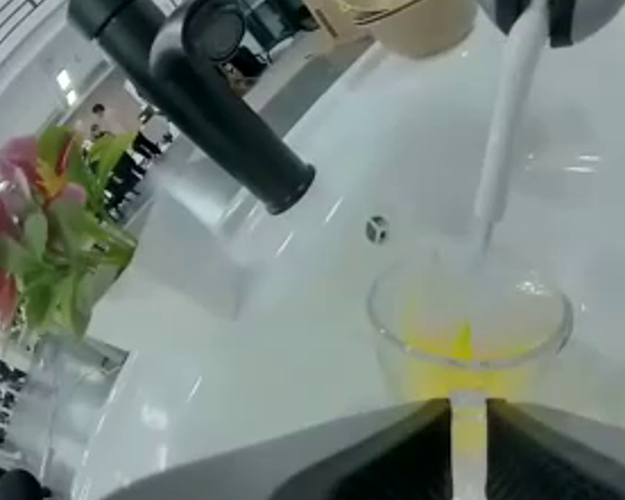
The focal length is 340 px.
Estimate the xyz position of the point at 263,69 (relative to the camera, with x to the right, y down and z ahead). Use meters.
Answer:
(-0.593, -1.819, 3.453)

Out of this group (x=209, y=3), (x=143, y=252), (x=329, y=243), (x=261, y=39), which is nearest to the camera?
(x=209, y=3)

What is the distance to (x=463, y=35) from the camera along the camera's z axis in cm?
23.1

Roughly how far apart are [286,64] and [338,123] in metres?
3.207

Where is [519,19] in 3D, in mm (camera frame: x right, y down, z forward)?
(47, -61, 65)

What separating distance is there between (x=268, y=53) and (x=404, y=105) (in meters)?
3.907

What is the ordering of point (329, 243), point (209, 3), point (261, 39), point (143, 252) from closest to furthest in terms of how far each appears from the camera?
1. point (209, 3)
2. point (143, 252)
3. point (329, 243)
4. point (261, 39)

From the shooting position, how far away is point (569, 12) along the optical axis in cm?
5.6

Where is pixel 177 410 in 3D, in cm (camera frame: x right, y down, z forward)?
(-8.6, 9.4, 21.0)

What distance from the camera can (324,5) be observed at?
2.238m

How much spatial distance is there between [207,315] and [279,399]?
0.190 ft

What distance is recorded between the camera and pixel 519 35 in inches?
2.46

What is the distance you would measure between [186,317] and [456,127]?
0.633 feet

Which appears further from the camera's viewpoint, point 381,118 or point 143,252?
point 381,118

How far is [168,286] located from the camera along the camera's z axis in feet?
0.571

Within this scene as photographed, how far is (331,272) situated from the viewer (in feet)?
0.648

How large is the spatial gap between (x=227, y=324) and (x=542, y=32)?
7.92 inches

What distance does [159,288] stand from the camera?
17.3 cm

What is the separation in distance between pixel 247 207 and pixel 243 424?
156 millimetres

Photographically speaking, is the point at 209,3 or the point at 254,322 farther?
the point at 254,322

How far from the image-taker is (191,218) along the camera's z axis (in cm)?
21.8

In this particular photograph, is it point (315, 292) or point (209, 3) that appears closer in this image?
point (209, 3)

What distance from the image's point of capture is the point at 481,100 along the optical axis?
0.196 metres
